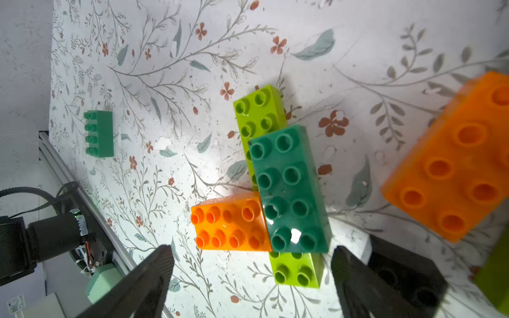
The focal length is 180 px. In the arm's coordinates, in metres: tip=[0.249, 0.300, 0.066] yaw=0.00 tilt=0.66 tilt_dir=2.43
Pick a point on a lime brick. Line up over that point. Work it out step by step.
Lime brick: at (258, 110)
Going straight down, the gripper lands at: (267, 242)
Error right in the picture ≈ -0.014 m
Error up in the picture ≈ 0.078 m
Picture right, in the arm's axes = (cos(yaw), sin(yaw)) = (cos(0.00), sin(0.00)) = (1.000, 0.000)
Picture up, in the arm's axes = (-sin(yaw), cos(yaw)) = (0.000, 1.000)
Move = error right × picture right + error up × picture up = -0.014 × (1.000, 0.000) + 0.078 × (0.000, 1.000) = (-0.014, 0.078) m
Target = tip + move = (0.249, 0.300) + (-0.014, 0.078) = (0.235, 0.378) m
Length of the move = √((-0.014)² + 0.078²) = 0.079 m
Lined up before moving (within 0.02 m)? 0.079 ≥ 0.02, so no
